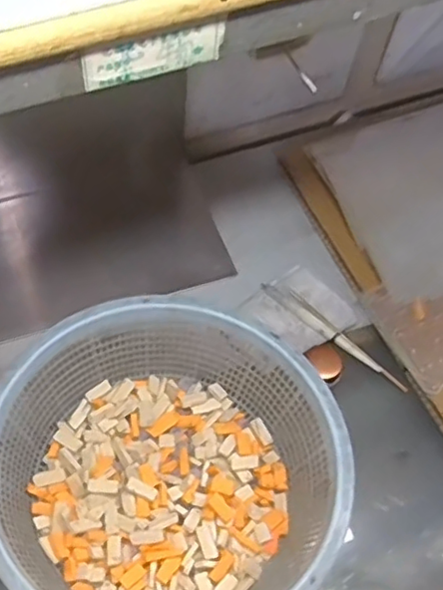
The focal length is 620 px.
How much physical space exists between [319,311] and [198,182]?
207 millimetres

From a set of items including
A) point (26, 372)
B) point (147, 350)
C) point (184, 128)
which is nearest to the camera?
point (26, 372)

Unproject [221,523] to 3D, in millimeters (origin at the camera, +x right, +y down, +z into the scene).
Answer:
(1, 177, 458)

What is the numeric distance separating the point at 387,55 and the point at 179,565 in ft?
1.76

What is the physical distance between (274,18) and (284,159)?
0.39m

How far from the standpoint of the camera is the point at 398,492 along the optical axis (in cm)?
51.4

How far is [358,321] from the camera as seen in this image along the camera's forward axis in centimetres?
58.1

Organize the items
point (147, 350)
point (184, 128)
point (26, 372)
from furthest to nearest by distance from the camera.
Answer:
point (184, 128), point (147, 350), point (26, 372)

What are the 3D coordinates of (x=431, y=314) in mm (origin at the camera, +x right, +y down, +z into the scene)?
(185, 22, 579)

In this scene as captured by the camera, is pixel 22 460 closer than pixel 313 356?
Yes

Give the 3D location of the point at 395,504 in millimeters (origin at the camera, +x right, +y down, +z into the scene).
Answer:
(142, 174, 503)

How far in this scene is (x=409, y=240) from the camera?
69.6 cm

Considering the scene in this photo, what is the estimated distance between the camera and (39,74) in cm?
25.7

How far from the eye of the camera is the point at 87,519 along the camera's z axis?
0.45m

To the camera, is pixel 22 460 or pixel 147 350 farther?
pixel 147 350

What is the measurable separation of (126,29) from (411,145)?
528mm

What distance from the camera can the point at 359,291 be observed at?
60.1 cm

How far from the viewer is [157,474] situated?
0.48m

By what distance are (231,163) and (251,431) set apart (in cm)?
31.1

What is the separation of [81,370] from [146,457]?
9.0 centimetres

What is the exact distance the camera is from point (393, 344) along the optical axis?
1.859 feet

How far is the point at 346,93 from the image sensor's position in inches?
28.66

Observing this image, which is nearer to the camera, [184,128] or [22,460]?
[22,460]
